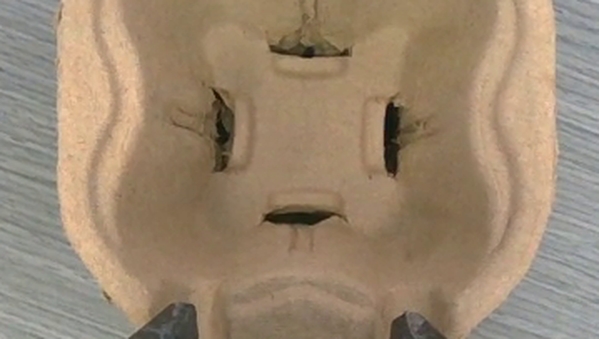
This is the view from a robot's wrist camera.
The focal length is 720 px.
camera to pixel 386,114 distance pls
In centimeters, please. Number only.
19.7
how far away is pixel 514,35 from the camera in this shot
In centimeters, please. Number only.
16.1
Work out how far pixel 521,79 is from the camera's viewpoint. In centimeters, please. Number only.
15.8
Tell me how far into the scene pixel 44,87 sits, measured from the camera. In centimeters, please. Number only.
23.6
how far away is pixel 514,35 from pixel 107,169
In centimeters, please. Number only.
9.2
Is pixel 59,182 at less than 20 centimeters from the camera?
Yes
